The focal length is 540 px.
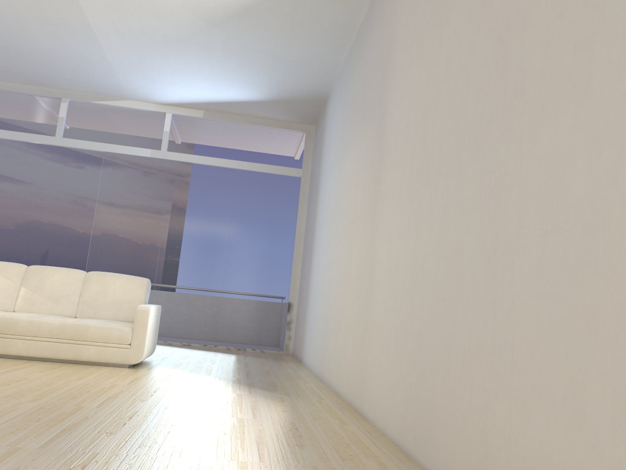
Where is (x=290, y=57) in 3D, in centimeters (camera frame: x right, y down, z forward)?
(-26, -209, 637)

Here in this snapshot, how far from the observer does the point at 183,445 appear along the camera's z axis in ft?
7.96

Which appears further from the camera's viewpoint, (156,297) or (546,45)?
(156,297)

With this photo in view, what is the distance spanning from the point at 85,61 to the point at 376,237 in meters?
5.21

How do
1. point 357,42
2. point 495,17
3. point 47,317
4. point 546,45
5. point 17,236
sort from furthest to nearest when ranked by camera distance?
1. point 17,236
2. point 357,42
3. point 47,317
4. point 495,17
5. point 546,45

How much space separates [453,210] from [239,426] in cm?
162

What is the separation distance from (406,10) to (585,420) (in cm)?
305

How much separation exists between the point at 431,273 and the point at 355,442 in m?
0.98

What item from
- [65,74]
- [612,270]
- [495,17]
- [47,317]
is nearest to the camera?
[612,270]

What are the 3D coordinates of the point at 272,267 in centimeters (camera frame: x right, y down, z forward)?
(-61, 49, 830)

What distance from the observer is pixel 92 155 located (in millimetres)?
13543

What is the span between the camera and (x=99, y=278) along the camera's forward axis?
5519 millimetres

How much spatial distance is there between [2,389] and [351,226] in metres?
2.85

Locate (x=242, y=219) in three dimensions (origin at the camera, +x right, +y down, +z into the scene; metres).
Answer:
(-1.08, -0.24, 8.32)

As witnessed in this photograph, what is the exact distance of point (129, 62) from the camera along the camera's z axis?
6.93 meters

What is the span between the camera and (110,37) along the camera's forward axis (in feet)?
20.7

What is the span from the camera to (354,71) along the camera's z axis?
5.53 metres

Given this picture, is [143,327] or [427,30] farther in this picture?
[143,327]

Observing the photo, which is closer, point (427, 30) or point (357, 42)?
point (427, 30)

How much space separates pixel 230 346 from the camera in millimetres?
8053

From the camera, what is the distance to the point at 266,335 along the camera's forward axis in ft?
26.8

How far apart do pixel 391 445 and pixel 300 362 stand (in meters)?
4.29

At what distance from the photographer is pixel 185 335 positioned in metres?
7.99
